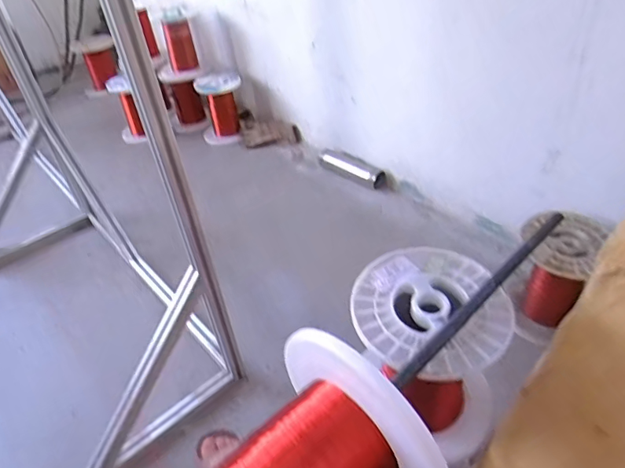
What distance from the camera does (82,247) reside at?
1413 millimetres

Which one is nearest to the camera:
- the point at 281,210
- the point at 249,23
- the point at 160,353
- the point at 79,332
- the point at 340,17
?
the point at 160,353

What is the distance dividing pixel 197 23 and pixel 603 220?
5.169ft

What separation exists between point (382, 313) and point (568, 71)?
67.0cm

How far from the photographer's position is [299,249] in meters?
1.39

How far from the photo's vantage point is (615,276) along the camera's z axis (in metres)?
0.58

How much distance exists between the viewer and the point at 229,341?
96.0cm

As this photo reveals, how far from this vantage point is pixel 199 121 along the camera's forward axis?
185.5 cm

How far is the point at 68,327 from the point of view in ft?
3.95

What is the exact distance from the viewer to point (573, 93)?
3.026 ft

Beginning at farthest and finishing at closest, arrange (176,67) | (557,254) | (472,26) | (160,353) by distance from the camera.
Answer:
(176,67) → (472,26) → (557,254) → (160,353)

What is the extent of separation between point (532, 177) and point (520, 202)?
89 mm

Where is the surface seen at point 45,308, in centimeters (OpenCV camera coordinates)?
(-68.2, 18.8, 126.3)

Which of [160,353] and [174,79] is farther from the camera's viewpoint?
[174,79]

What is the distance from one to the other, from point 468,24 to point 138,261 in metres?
1.02

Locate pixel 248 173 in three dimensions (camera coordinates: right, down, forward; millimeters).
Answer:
(-224, -218, 1696)

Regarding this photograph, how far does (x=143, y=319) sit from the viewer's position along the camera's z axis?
1.19 meters

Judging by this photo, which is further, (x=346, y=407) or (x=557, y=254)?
(x=557, y=254)

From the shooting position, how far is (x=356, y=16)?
4.180ft

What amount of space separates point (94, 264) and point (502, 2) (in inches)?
47.95

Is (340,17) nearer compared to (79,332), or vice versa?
(79,332)

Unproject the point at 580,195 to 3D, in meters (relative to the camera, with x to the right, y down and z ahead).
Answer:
(0.591, -0.086, 1.024)

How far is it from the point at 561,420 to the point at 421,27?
36.55 inches
